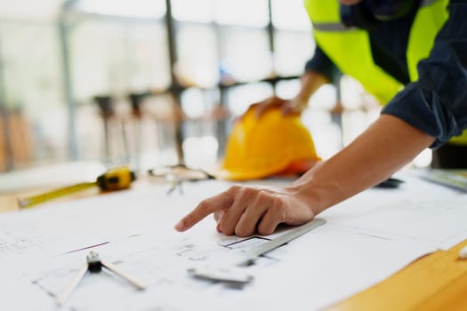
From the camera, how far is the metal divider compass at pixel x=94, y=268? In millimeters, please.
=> 865mm.
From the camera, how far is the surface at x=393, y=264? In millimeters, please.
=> 841mm.
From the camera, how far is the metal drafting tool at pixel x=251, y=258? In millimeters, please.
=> 870mm.
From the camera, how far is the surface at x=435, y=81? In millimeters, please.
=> 1076mm.
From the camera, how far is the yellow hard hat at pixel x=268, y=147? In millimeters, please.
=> 1518mm.
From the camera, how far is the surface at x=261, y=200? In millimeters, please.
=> 971mm.
